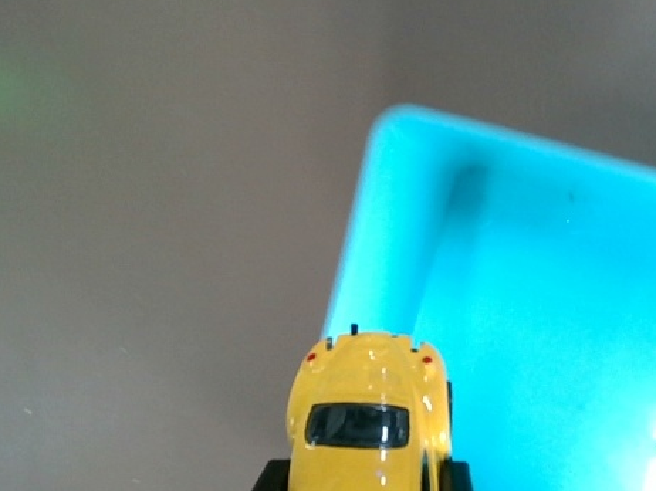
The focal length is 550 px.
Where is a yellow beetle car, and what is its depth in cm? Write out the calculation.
Location: (369, 396)
Edge pixels: (290, 478), (439, 478)
Apparent size = 439 − 290 = 149 px
Real size ≈ 3.7 cm
Depth = focal length × real size ÷ apparent size = 550 × 3.7 ÷ 149 = 13.7 cm
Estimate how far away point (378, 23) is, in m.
0.29
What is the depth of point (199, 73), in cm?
33.2
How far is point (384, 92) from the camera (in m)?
0.30
